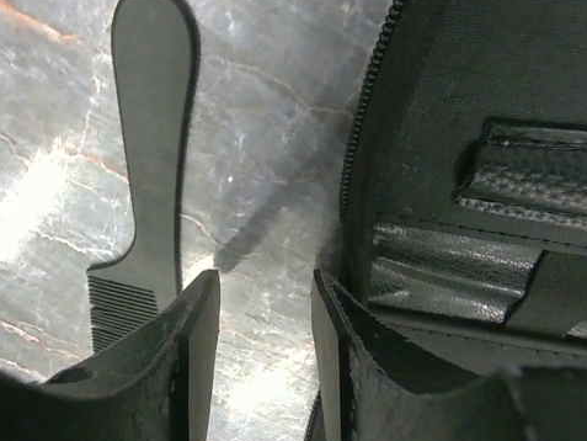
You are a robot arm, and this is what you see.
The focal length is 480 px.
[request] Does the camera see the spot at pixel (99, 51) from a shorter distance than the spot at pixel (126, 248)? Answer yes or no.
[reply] yes
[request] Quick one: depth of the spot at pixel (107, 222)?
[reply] The depth of the spot at pixel (107, 222) is 149 mm.
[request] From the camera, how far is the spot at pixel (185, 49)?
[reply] The spot at pixel (185, 49) sits 115 mm from the camera.
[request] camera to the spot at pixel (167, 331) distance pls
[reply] Relative to the camera, the spot at pixel (167, 331) sits at a depth of 95 mm.
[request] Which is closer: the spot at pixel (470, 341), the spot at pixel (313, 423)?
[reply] Looking at the spot at pixel (470, 341) and the spot at pixel (313, 423), what sits nearer the lens is the spot at pixel (470, 341).
